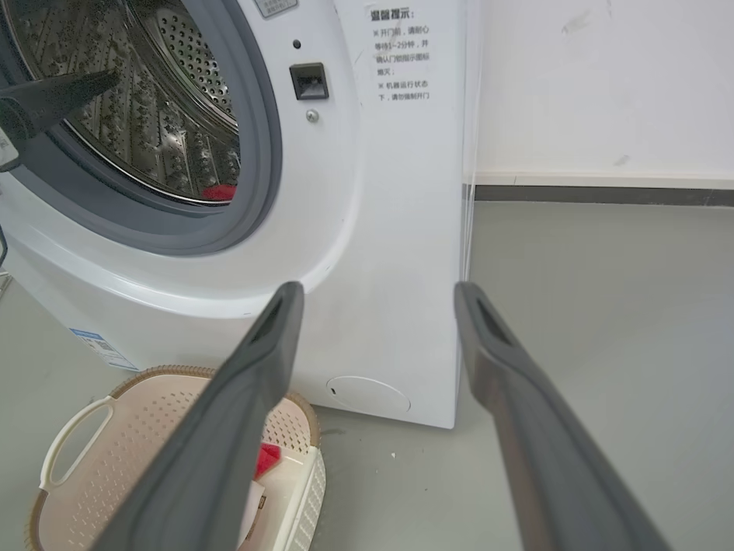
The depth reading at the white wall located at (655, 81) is 26 inches.
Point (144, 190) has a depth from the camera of 19 inches.
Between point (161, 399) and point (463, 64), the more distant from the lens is point (161, 399).
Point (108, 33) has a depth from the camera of 23 inches.
